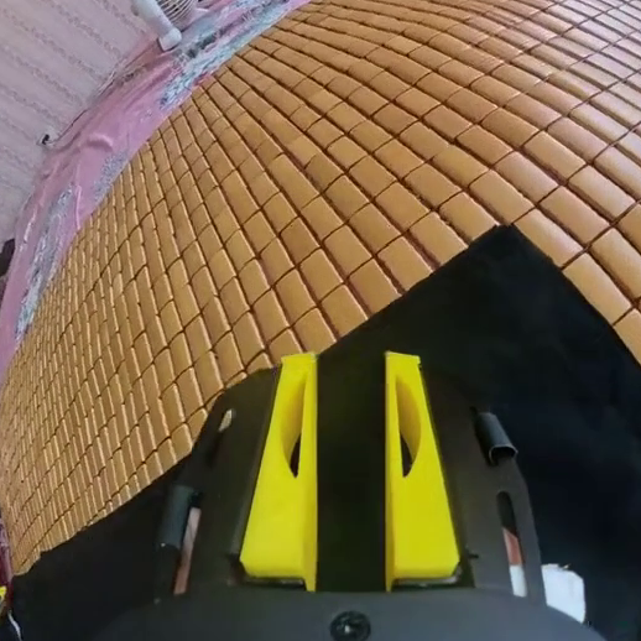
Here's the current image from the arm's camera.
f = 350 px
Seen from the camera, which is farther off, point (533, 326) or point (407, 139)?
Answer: point (407, 139)
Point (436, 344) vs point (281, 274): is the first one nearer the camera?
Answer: yes
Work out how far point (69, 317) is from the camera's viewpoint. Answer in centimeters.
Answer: 46.3
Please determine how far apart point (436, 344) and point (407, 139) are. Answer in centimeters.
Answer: 16.0
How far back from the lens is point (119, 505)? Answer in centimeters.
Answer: 29.6
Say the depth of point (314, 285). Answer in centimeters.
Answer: 23.5
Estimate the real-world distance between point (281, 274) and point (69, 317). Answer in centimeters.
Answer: 41.5
